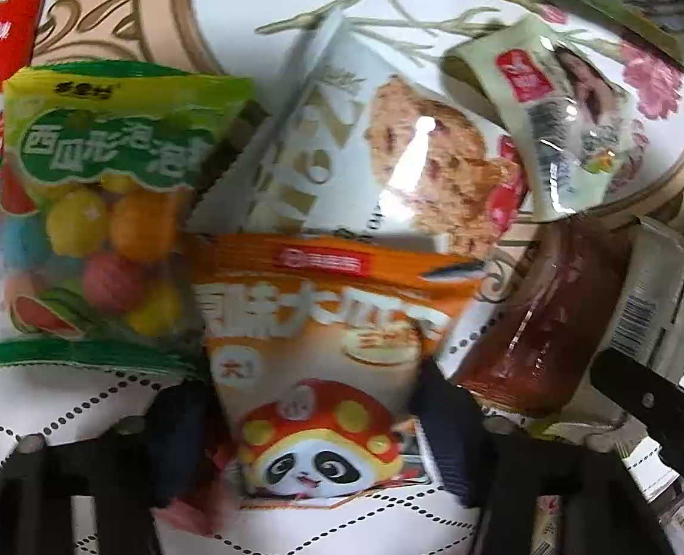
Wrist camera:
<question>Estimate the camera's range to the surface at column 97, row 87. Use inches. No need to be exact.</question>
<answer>Approximately 3 in.</answer>
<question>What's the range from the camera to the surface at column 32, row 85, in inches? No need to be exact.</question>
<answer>Approximately 2 in.</answer>
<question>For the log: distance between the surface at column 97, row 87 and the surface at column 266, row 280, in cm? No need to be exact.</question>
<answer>Approximately 7 cm.</answer>
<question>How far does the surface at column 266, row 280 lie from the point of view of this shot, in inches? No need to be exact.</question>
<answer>Approximately 3 in.</answer>
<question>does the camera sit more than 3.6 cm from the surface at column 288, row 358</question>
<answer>Yes.</answer>
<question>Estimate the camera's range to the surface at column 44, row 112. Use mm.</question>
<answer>Approximately 62 mm.</answer>
